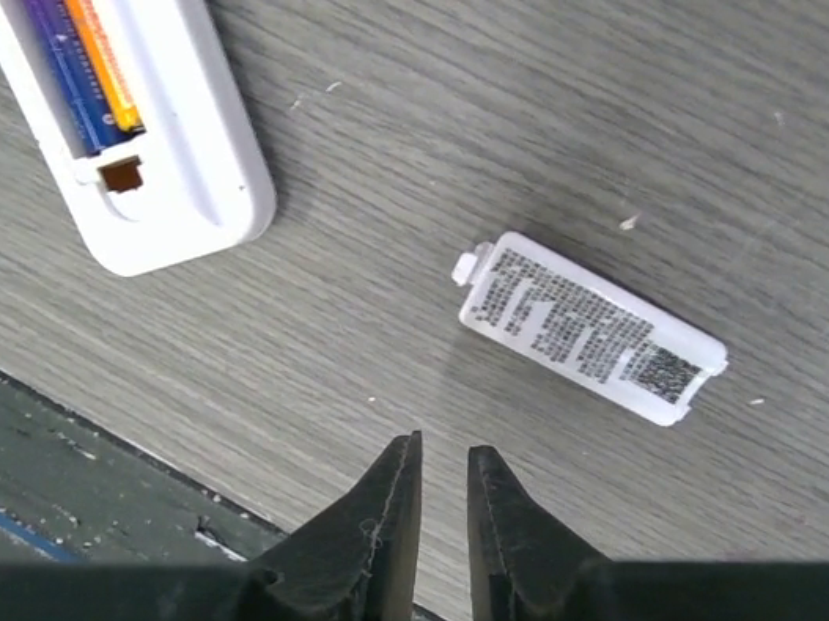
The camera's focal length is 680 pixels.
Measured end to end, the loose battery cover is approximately 6.1 centimeters.
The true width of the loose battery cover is 2.4 centimeters.
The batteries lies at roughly 13.8 centimeters from the camera.
